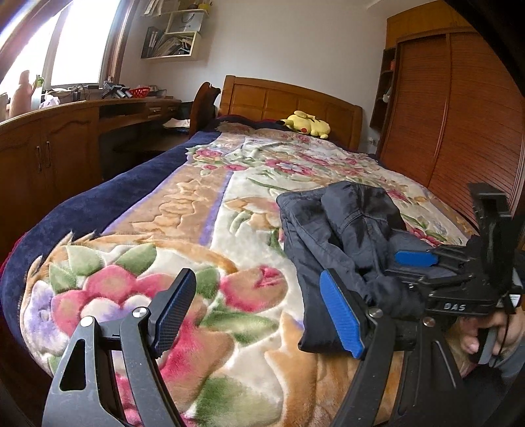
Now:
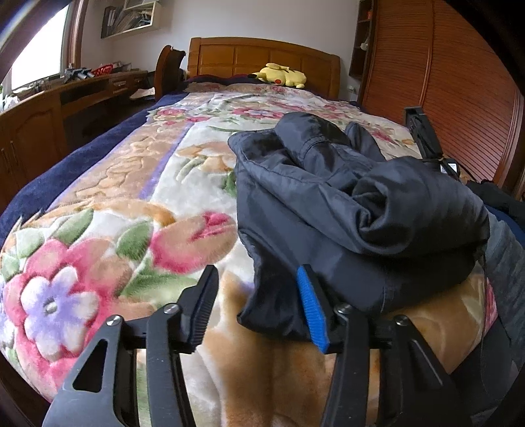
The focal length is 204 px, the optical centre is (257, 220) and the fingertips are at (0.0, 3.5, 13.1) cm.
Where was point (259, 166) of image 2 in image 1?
[310, 236]
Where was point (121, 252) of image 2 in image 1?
[195, 291]
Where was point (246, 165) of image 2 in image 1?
[299, 231]
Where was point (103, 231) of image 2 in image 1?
[172, 269]
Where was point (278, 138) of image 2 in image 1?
[321, 206]
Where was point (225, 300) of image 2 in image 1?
[285, 332]
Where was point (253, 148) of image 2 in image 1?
[302, 214]
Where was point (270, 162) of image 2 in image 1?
[319, 236]
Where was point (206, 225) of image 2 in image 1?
[263, 276]
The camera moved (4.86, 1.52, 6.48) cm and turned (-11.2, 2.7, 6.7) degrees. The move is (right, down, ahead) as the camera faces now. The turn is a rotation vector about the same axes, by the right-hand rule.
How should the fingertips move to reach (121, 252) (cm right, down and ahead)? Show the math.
Same point in image 1: (195, 291)
Lens distortion: too large to triangulate
Estimated depth ≈ 14.7 cm
Right of the camera ≈ -11.8 cm
Down from the camera ≈ 2.7 cm
Offset = (right, down, depth) - fingertips = (-11.8, 2.7, 14.7) - (0.0, 3.5, 13.1) = (-11.8, -0.8, 1.6) cm
Between the fingers? no
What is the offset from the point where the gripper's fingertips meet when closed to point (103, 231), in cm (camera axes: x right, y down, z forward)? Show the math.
Same point in image 1: (172, 269)
Lens distortion: too large to triangulate
Estimated depth ≈ 16.2 cm
Right of the camera ≈ -15.5 cm
Down from the camera ≈ 1.1 cm
Offset = (right, down, depth) - fingertips = (-15.5, 1.1, 16.2) - (0.0, 3.5, 13.1) = (-15.5, -2.4, 3.1) cm
Between the fingers? no
